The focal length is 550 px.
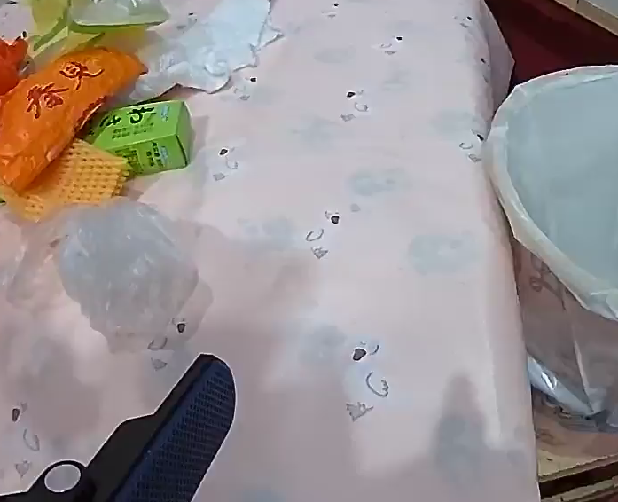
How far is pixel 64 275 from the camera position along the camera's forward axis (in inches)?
10.99

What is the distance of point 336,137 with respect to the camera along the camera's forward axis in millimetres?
363

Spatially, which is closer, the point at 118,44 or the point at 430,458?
the point at 430,458

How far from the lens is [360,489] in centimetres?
21.3

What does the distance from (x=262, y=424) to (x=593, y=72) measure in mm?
340

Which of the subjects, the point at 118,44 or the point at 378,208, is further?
the point at 118,44

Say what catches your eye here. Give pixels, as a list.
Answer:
- clear bag (124, 262)

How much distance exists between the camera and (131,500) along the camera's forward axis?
7.9 cm

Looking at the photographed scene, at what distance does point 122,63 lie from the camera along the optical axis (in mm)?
377

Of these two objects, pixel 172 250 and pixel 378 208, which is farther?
pixel 378 208

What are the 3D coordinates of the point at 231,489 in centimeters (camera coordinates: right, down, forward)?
(-3.8, 10.1, 22.0)

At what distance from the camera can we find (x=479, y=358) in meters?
0.24

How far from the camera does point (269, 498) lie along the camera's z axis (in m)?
0.21

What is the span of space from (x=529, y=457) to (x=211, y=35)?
43.5 centimetres

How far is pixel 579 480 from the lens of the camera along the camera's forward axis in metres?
0.62

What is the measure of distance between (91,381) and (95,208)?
0.09 meters

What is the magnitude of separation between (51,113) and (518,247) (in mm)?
306

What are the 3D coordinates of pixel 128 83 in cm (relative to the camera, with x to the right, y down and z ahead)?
(-13.8, -11.6, 37.5)
